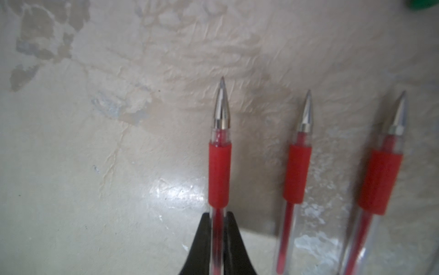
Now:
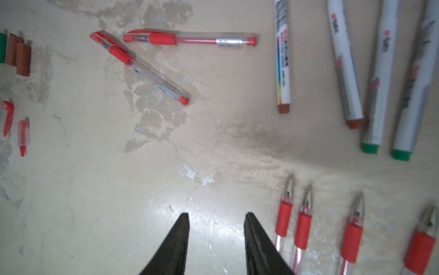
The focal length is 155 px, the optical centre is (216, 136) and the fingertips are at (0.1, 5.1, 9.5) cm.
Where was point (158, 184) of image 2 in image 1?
[71, 135]
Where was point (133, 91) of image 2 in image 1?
out of view
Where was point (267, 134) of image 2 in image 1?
[229, 11]
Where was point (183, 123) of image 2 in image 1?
[87, 20]
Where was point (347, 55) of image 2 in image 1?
out of view
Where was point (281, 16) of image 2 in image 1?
out of view
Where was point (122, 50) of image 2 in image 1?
out of view
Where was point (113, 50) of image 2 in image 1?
out of view
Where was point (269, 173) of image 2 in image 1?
[236, 86]
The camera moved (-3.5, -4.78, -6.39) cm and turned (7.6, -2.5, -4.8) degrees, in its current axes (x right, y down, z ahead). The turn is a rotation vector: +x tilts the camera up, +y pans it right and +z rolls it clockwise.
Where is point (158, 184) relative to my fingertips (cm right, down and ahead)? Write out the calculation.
Match in image 1: (71, 135)
Lens distortion: small
Corrected for the turn = (71, 135) rotated by (-7.6, 2.5, 4.8) degrees = (83, 144)
Shift in x = 83 - 158 = -75 px
Pixels from centre = 83 - 216 = -133 px
Depth = (focal length * move right - pixels from centre * move ahead) / shift = (155 * (-3.5) - (-133) * (-6.39)) / (-75) = (-542.5 - 849.87) / (-75) = -1392.37 / (-75) = 18.6 cm
Right of the camera ≈ -7.0 cm
Down from the camera ≈ 5.4 cm
From the fingertips = (right, down, depth) - fingertips = (-7.0, 5.4, 18.6) - (0.1, 5.1, 9.5) = (-7.1, 0.3, 9.1) cm
Between the fingers? no
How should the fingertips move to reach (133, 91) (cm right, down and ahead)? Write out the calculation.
Match in image 1: out of view, so can't triangulate
Depth ≈ 18.9 cm
Right of the camera ≈ -10.2 cm
Down from the camera ≈ -5.1 cm
From the fingertips = (right, down, depth) - fingertips = (-10.2, -5.1, 18.9) - (0.1, 5.1, 9.5) = (-10.3, -10.2, 9.4) cm
Between the fingers? no
